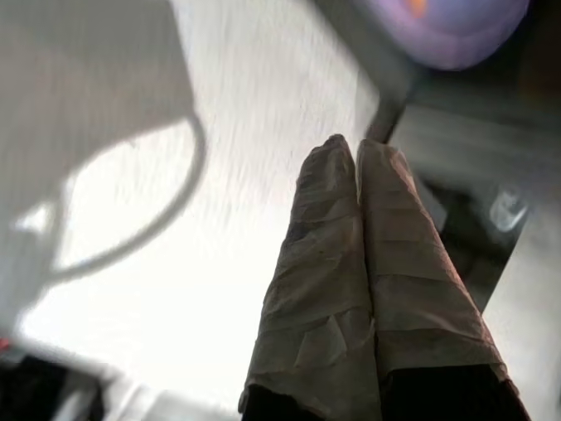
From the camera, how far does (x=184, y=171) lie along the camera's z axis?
11.03 inches

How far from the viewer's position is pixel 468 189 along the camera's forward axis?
1.139ft

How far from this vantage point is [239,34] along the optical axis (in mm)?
280

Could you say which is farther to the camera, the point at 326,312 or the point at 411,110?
the point at 411,110

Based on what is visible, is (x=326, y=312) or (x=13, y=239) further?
(x=13, y=239)

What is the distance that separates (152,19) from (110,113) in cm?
4.7

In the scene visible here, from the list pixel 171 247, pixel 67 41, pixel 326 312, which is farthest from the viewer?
pixel 171 247

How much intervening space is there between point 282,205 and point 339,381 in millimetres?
266

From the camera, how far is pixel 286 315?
0.085 meters

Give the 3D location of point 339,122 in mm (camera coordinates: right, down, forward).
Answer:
(39, -58, 352)

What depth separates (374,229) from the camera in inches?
3.88

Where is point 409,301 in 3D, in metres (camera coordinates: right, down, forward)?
(0.020, 0.014, 0.084)

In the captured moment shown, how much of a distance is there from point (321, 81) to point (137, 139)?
0.414 ft

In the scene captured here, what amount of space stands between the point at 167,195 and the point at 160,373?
10.4 centimetres

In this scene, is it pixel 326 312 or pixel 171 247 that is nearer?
pixel 326 312

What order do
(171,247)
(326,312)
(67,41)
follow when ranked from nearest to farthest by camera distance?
1. (326,312)
2. (67,41)
3. (171,247)

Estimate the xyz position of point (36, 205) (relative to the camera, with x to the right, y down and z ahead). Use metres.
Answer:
(-0.103, -0.002, 0.233)

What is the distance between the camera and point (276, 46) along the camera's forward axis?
11.73 inches

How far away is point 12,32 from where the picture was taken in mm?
207

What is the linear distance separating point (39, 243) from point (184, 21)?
0.396 ft

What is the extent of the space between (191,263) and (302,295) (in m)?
0.221

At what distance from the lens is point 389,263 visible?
9.1 centimetres

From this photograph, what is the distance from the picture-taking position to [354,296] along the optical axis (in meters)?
0.086
